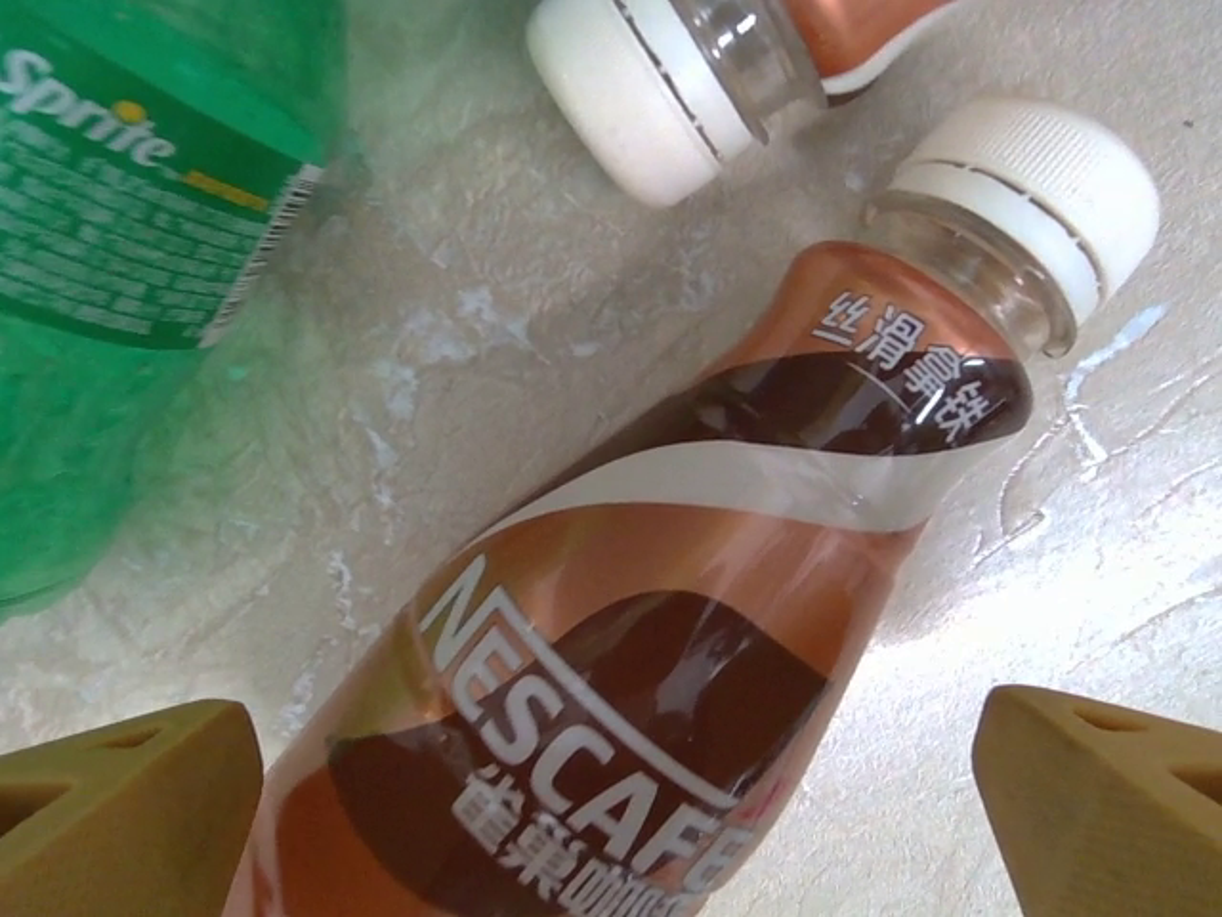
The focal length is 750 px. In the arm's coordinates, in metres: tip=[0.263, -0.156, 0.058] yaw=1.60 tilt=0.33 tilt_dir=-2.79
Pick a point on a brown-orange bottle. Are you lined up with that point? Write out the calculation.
Brown-orange bottle: pixel (583, 725)
Where the gripper would land: (609, 725)
Offset right in the image ≈ -0.001 m
Offset up in the image ≈ 0.007 m
Image right, in the arm's axes = (cos(yaw), sin(yaw)) = (cos(1.60), sin(1.60)) = (-0.029, 1.000)
Image up, in the arm's axes = (-sin(yaw), cos(yaw)) = (-1.000, -0.029)
Move = offset right · image right + offset up · image up = -0.001 · (-0.029, 1.000) + 0.007 · (-1.000, -0.029) = (-0.007, -0.001) m
Goal = tip + move = (0.263, -0.156) + (-0.007, -0.001) = (0.256, -0.157) m
Length of the move = √((-0.007)² + (-0.001)²) = 0.007 m
Lined up (within 0.02 m)? 0.007 < 0.02, so yes
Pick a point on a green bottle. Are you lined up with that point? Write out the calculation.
Green bottle: pixel (172, 125)
Where the gripper would land: (609, 725)
Offset right in the image ≈ -0.048 m
Offset up in the image ≈ 0.071 m
Image right, in the arm's axes = (cos(yaw), sin(yaw)) = (cos(1.60), sin(1.60)) = (-0.029, 1.000)
Image up, in the arm's axes = (-sin(yaw), cos(yaw)) = (-1.000, -0.029)
Move = offset right · image right + offset up · image up = -0.048 · (-0.029, 1.000) + 0.071 · (-1.000, -0.029) = (-0.070, -0.050) m
Goal = tip + move = (0.263, -0.156) + (-0.070, -0.050) = (0.193, -0.206) m
Length of the move = √((-0.070)² + (-0.050)²) = 0.086 m
Lined up (within 0.02 m)? 0.086 ≥ 0.02, so no
